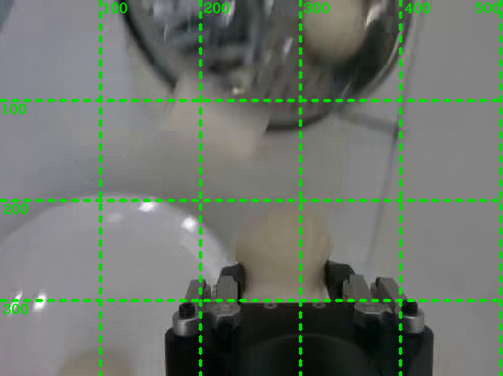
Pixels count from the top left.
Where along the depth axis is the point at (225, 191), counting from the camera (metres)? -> Roughly 0.500 m.
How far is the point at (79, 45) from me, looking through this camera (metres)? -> Roughly 0.451 m.
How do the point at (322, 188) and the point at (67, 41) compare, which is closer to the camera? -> The point at (67, 41).
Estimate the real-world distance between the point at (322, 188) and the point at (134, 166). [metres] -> Roughly 0.288 m.
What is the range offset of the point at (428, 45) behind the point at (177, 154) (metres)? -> Roughly 0.129 m.
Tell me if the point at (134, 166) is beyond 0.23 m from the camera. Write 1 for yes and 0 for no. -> 1
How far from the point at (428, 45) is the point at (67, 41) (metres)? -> Roughly 0.593 m.
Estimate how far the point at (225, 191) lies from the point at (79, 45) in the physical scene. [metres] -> Roughly 0.270 m.
